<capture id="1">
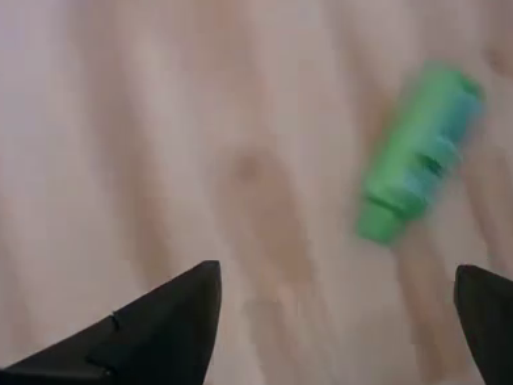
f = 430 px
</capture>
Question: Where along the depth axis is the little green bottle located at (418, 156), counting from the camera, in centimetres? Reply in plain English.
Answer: The distance from the camera to the little green bottle located at (418, 156) is 20.5 centimetres.

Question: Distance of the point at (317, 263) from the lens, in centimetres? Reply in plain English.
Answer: The point at (317, 263) sits 22.4 centimetres from the camera.

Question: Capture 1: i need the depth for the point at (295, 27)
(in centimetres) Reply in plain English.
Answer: From the lens, the point at (295, 27) is about 22.3 centimetres away.

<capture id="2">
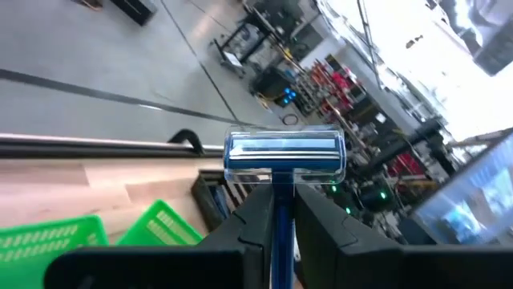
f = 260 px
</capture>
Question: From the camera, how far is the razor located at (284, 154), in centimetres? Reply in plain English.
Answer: The range from the camera to the razor located at (284, 154) is 9.4 centimetres.

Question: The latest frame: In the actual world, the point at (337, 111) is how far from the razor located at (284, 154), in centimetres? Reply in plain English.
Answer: The straight-line distance between the point at (337, 111) and the razor located at (284, 154) is 448.1 centimetres.

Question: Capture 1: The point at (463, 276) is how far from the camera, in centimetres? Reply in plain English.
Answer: The camera sees the point at (463, 276) at a depth of 9.9 centimetres.

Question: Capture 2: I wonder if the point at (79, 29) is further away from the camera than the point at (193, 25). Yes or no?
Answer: no

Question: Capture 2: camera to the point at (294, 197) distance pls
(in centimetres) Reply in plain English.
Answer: Seen from the camera, the point at (294, 197) lies at a depth of 9.7 centimetres.

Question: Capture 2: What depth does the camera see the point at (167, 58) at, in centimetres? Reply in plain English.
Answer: Seen from the camera, the point at (167, 58) lies at a depth of 287.7 centimetres.

